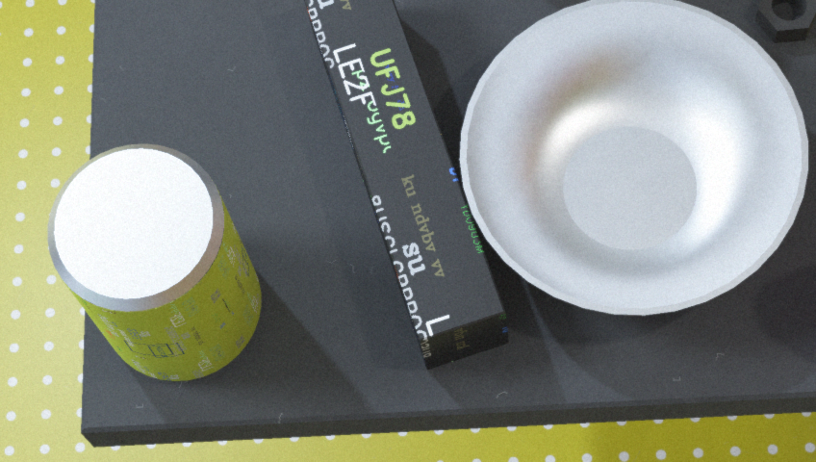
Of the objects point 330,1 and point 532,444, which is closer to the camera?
point 330,1

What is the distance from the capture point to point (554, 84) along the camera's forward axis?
0.892m

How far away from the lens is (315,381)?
86.9 centimetres

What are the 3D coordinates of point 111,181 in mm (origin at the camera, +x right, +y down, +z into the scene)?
(-123, -21, 792)

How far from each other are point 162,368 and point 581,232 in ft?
0.660

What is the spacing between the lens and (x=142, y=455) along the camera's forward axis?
5.002 feet

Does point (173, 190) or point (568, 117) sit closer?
point (173, 190)

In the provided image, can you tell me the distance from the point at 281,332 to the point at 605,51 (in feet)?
0.655

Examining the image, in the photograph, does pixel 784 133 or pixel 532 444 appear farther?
pixel 532 444

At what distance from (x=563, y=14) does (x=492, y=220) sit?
0.332ft

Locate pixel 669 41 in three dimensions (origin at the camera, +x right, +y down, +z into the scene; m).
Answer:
(0.121, -0.088, 0.885)

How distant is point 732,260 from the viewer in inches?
33.46

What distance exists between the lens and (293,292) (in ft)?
2.905

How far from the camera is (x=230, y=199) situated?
0.904m

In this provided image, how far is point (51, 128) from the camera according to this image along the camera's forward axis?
1.634m

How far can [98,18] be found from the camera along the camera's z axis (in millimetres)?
944

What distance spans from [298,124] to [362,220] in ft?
0.194

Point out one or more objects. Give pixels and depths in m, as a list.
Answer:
- box [409,179]: 0.852 m
- nut [786,27]: 0.898 m
